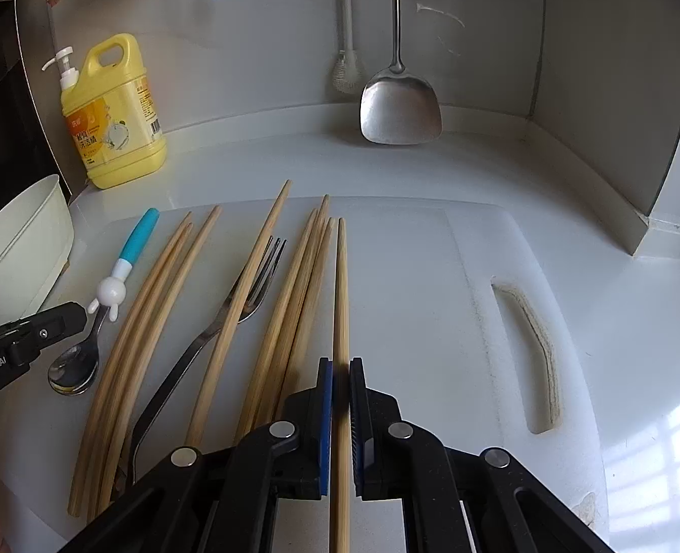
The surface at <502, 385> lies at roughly 128 millimetres from the camera.
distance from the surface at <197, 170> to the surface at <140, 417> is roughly 311 millimetres
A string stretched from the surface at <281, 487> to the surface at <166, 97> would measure 497 millimetres.
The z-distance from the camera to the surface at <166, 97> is 353 millimetres.
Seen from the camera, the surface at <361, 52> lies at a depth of 326 millimetres.
